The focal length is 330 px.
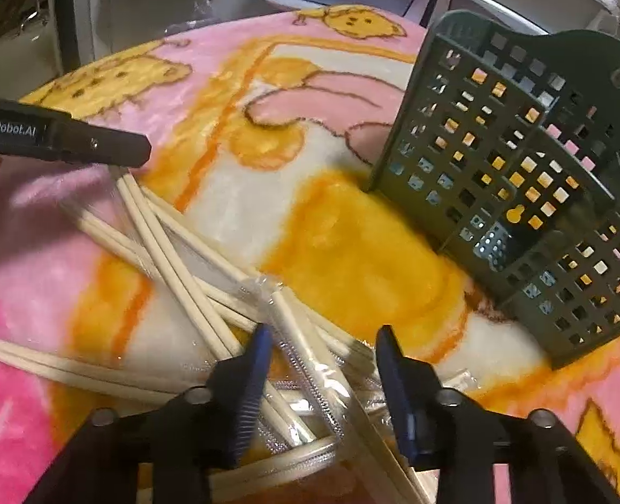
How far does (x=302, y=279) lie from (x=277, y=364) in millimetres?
44

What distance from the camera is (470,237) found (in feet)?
0.557

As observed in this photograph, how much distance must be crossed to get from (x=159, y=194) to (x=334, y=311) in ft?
0.378

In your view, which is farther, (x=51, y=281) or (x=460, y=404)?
(x=51, y=281)

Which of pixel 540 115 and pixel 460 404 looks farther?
pixel 540 115

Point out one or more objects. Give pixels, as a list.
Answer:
- dark green perforated utensil basket [541, 190]

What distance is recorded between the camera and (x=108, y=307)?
0.129m

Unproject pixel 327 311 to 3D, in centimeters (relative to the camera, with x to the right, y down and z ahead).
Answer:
(0.8, 2.8, 15.0)

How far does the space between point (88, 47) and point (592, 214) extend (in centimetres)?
154.9

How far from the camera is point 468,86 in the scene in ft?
0.400

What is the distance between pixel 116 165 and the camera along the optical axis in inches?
5.88

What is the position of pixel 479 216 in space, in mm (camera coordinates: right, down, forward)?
(88, -19, 155)

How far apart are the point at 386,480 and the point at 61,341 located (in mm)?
150

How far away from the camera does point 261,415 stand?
11.5cm

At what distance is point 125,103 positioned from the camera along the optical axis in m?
0.212

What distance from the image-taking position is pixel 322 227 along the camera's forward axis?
17.7 centimetres

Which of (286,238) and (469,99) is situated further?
(286,238)

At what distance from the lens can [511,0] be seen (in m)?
0.413
